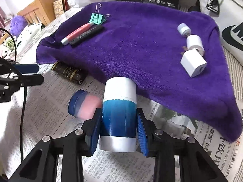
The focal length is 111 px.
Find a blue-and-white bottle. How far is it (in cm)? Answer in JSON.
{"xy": [119, 113], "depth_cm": 9.5}
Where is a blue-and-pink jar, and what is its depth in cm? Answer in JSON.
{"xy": [84, 106], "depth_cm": 12.3}
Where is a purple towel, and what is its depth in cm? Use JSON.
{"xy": [144, 46], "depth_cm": 17.6}
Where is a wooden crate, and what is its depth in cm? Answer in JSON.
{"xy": [39, 7], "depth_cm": 55.0}
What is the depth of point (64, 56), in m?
0.15
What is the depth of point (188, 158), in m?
0.05
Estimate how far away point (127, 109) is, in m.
0.10
